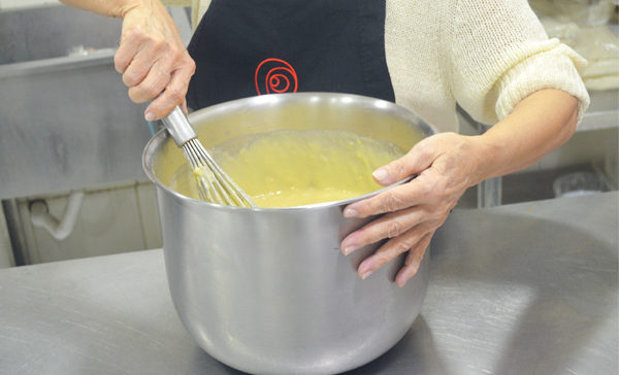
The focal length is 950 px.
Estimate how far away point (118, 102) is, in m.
1.896
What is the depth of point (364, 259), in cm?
92.0
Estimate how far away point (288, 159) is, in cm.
118.5
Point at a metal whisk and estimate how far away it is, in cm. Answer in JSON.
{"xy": [204, 165], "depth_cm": 102.7}
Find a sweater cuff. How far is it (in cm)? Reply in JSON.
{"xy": [542, 78], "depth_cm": 108.4}
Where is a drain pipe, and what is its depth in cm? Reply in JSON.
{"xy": [54, 223], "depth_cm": 218.3}
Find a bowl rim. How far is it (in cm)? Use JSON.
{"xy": [277, 100], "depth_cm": 111.6}
